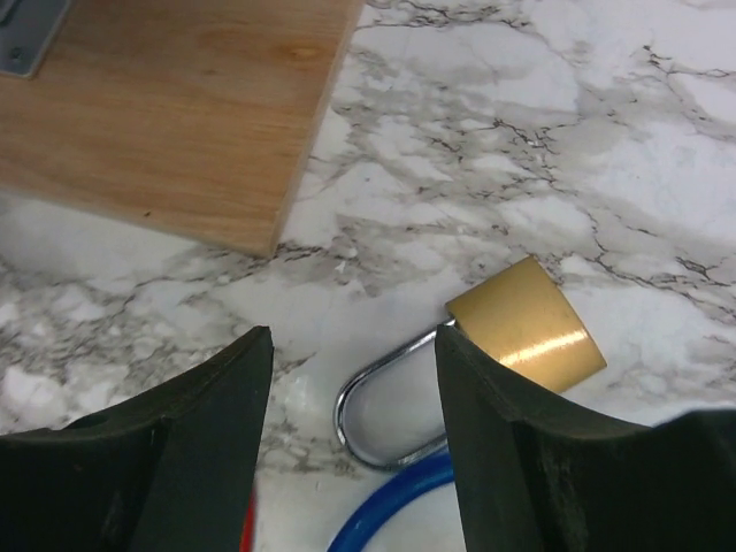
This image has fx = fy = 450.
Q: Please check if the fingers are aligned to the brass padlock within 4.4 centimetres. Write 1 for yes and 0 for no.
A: 0
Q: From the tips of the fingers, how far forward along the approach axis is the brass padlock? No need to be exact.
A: around 3 centimetres
